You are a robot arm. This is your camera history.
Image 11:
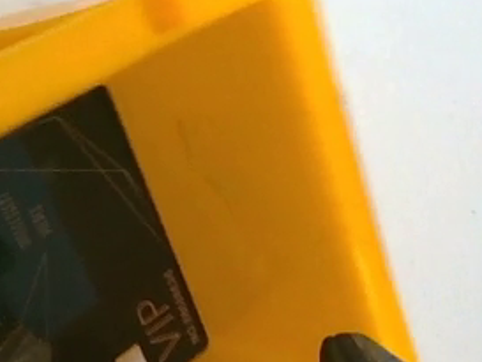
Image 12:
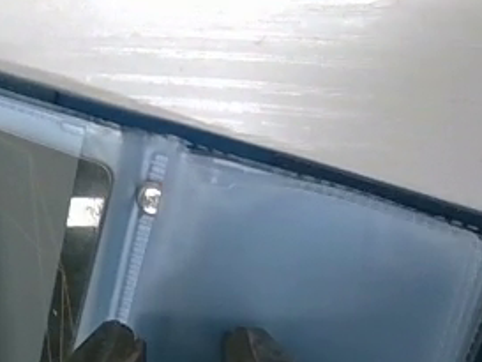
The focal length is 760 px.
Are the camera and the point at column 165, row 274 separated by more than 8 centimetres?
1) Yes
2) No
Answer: 1
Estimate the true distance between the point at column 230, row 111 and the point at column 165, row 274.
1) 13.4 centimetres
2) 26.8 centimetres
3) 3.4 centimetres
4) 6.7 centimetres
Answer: 3
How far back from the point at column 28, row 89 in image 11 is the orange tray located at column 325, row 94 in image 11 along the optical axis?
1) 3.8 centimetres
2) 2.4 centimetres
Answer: 1
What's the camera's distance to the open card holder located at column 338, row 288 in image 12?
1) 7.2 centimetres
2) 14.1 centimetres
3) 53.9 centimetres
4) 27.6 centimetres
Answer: 2
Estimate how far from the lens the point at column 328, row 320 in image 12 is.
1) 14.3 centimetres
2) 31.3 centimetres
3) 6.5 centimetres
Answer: 1
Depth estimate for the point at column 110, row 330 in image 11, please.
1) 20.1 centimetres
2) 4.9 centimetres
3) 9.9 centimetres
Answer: 1
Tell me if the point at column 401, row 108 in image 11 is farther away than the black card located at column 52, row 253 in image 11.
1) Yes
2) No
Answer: 1
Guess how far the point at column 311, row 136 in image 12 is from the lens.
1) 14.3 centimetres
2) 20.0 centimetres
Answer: 1
